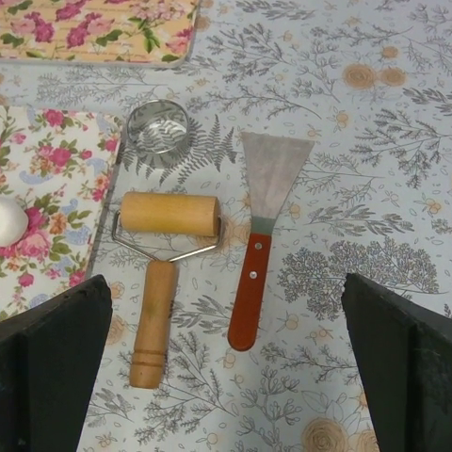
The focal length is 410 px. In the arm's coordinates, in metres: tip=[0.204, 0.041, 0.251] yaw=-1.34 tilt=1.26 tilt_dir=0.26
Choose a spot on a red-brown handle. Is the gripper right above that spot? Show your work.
Red-brown handle: pixel (243, 330)
Going straight down, the gripper lands at: (246, 348)
Offset right in the image ≈ -0.002 m
Offset up in the image ≈ 0.016 m
Image right, in the arm's axes = (cos(yaw), sin(yaw)) = (cos(-1.34), sin(-1.34)) = (0.229, -0.973)
Image up, in the arm's axes = (-sin(yaw), cos(yaw)) = (0.973, 0.229)
Move = offset right · image right + offset up · image up = -0.002 · (0.229, -0.973) + 0.016 · (0.973, 0.229) = (0.015, 0.006) m
Goal = tip + move = (0.204, 0.041) + (0.015, 0.006) = (0.219, 0.047) m
Distance to move = √(0.015² + 0.006²) = 0.016 m
Lined up (within 0.02 m)? 0.016 < 0.02, so yes
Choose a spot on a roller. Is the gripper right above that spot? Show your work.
Roller: pixel (153, 212)
Going straight down, the gripper lands at: (246, 348)
Offset right in the image ≈ -0.088 m
Offset up in the image ≈ 0.125 m
Image right, in the arm's axes = (cos(yaw), sin(yaw)) = (cos(-1.34), sin(-1.34)) = (0.229, -0.973)
Image up, in the arm's axes = (-sin(yaw), cos(yaw)) = (0.973, 0.229)
Move = offset right · image right + offset up · image up = -0.088 · (0.229, -0.973) + 0.125 · (0.973, 0.229) = (0.101, 0.114) m
Goal = tip + move = (0.204, 0.041) + (0.101, 0.114) = (0.305, 0.155) m
Distance to move = √(0.101² + 0.114²) = 0.152 m
Lined up (within 0.02 m)? 0.152 ≥ 0.02, so no
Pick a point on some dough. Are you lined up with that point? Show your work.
Dough: pixel (1, 218)
Going straight down, the gripper lands at: (246, 348)
Offset right in the image ≈ -0.242 m
Offset up in the image ≈ 0.123 m
Image right, in the arm's axes = (cos(yaw), sin(yaw)) = (cos(-1.34), sin(-1.34)) = (0.229, -0.973)
Image up, in the arm's axes = (-sin(yaw), cos(yaw)) = (0.973, 0.229)
Move = offset right · image right + offset up · image up = -0.242 · (0.229, -0.973) + 0.123 · (0.973, 0.229) = (0.064, 0.264) m
Goal = tip + move = (0.204, 0.041) + (0.064, 0.264) = (0.268, 0.305) m
Distance to move = √(0.064² + 0.264²) = 0.272 m
Lined up (within 0.02 m)? 0.272 ≥ 0.02, so no
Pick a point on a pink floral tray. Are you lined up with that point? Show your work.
Pink floral tray: pixel (29, 154)
Going straight down, the gripper lands at: (246, 348)
Offset right in the image ≈ -0.251 m
Offset up in the image ≈ 0.219 m
Image right, in the arm's axes = (cos(yaw), sin(yaw)) = (cos(-1.34), sin(-1.34)) = (0.229, -0.973)
Image up, in the arm's axes = (-sin(yaw), cos(yaw)) = (0.973, 0.229)
Move = offset right · image right + offset up · image up = -0.251 · (0.229, -0.973) + 0.219 · (0.973, 0.229) = (0.156, 0.294) m
Goal = tip + move = (0.204, 0.041) + (0.156, 0.294) = (0.360, 0.335) m
Distance to move = √(0.156² + 0.294²) = 0.333 m
Lined up (within 0.02 m)? 0.333 ≥ 0.02, so no
